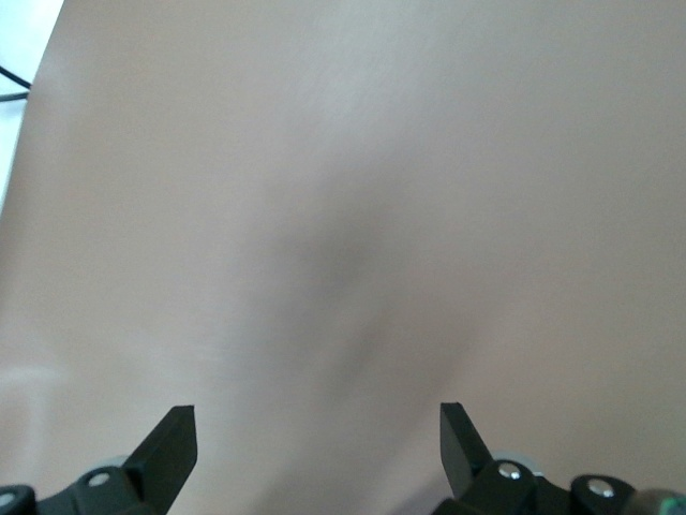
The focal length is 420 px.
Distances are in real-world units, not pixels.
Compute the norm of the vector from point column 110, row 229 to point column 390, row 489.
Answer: 488 mm
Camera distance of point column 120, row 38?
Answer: 397 mm
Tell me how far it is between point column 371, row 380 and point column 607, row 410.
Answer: 307 mm
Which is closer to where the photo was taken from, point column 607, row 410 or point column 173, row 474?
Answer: point column 173, row 474
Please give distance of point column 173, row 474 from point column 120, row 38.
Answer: 421 mm
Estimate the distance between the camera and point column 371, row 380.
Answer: 513 mm
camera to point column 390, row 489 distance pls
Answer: 566 mm
